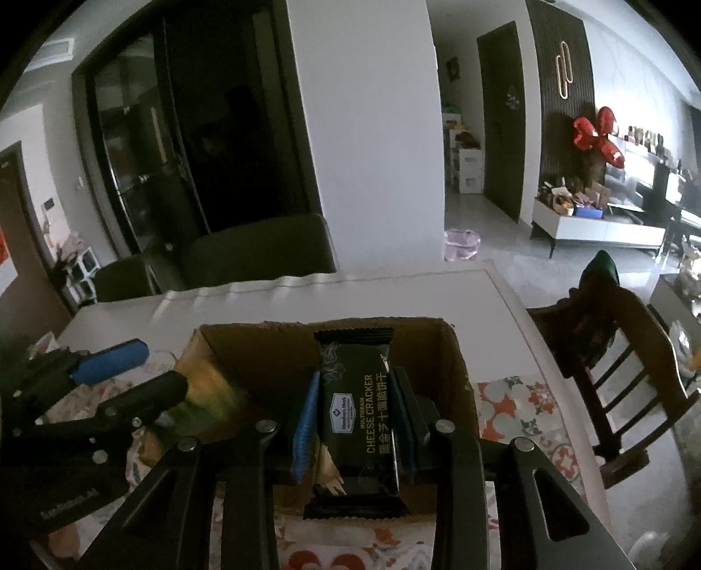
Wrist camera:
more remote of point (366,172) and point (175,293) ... point (366,172)
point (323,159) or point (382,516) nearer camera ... point (382,516)
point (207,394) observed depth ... 226 mm
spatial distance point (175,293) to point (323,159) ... 853 mm
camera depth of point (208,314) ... 513 mm
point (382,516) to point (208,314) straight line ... 544 mm
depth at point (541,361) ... 316 mm
